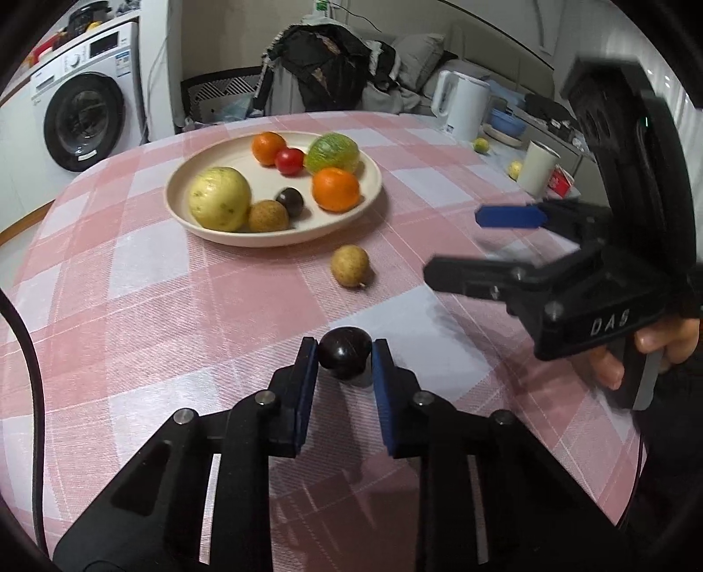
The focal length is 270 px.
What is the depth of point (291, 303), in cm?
18.9
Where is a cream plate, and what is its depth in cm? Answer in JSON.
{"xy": [220, 236], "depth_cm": 18.5}
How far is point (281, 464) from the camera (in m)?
0.116
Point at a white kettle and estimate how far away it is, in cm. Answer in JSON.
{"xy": [462, 106], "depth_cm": 79.5}
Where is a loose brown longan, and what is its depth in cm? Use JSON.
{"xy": [349, 265], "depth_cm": 18.9}
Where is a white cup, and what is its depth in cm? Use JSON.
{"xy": [538, 167], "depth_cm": 56.2}
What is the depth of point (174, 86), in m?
1.044
